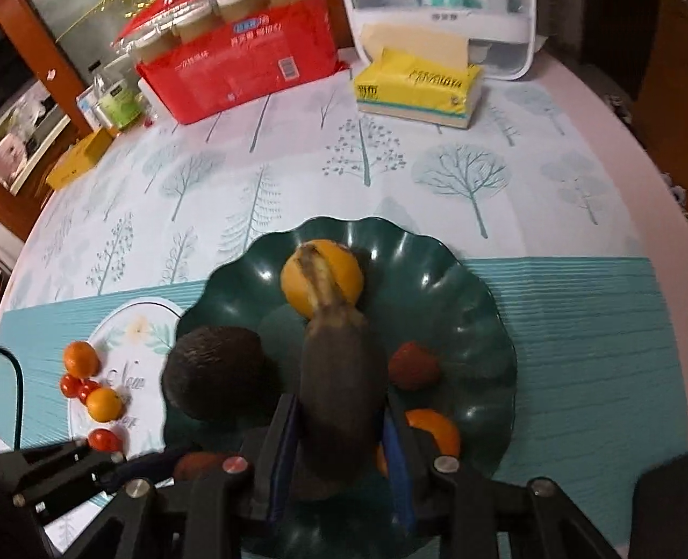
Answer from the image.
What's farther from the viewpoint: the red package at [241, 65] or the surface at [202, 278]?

The red package at [241, 65].

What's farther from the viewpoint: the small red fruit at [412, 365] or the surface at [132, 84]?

The surface at [132, 84].

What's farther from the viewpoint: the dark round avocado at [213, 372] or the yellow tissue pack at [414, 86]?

The yellow tissue pack.

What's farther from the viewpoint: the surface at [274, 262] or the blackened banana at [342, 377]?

The surface at [274, 262].

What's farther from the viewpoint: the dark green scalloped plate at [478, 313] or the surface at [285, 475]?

The dark green scalloped plate at [478, 313].

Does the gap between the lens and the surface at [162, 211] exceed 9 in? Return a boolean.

True

